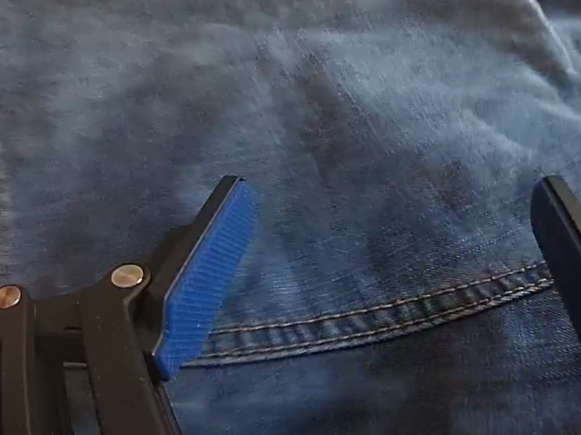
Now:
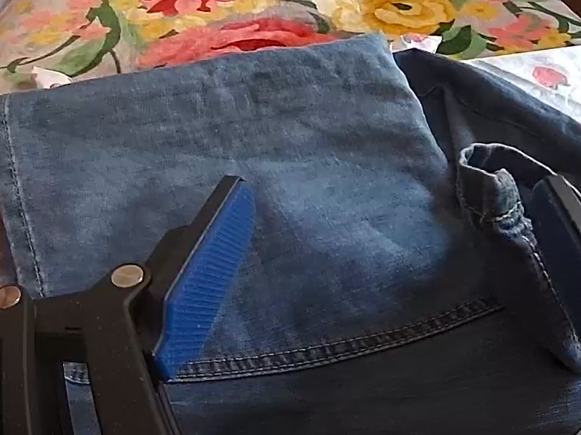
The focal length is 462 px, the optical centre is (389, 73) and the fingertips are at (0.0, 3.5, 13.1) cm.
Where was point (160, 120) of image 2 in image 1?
out of view
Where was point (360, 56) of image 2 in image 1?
out of view
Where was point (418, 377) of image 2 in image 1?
[571, 339]
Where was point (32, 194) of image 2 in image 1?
out of view
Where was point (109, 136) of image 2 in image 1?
[105, 1]
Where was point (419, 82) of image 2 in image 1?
out of view
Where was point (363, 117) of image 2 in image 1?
out of view
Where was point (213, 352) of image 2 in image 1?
[241, 314]
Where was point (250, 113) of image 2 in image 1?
out of view
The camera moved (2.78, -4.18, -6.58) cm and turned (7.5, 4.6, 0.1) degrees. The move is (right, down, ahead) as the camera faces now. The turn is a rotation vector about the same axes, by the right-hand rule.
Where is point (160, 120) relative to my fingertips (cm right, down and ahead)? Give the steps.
Same point in image 1: out of view, so can't triangulate
Estimated depth ≈ 22.7 cm
Right of the camera ≈ -12.4 cm
Down from the camera ≈ 2.5 cm
From the fingertips = (right, down, depth) - fingertips = (-12.4, 2.5, 22.7) - (0.0, 3.5, 13.1) = (-12.4, -1.0, 9.6) cm
Between the fingers? no
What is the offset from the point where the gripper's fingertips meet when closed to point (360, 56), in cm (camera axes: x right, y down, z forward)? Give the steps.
Same point in image 1: out of view, so can't triangulate
Estimated depth ≈ 29.2 cm
Right of the camera = (x - centre x) * depth / focal length = (360 - 389) * 29.2 / 462 = -1.8 cm
Down from the camera = (y - centre y) * depth / focal length = (56 - 73) * 29.2 / 462 = -1.1 cm
From the fingertips = (right, down, depth) - fingertips = (-1.8, -1.1, 29.2) - (0.0, 3.5, 13.1) = (-1.8, -4.6, 16.1) cm
Between the fingers? no
